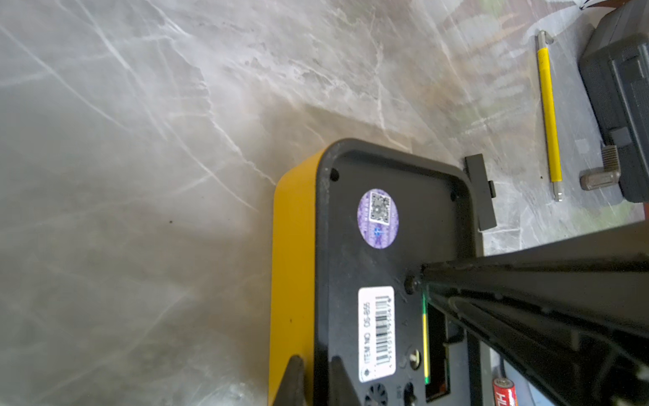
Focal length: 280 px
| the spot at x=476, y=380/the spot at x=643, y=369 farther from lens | The spot at x=476, y=380. |
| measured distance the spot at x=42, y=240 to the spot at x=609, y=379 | 18.9 centimetres. |
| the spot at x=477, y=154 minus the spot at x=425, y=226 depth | 9.5 centimetres. |
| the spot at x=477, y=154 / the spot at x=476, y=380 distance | 15.5 centimetres. |
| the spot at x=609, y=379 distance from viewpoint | 9.4 centimetres. |
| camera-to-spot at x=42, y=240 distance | 8.7 centimetres. |
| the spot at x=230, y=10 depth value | 13.4 centimetres. |
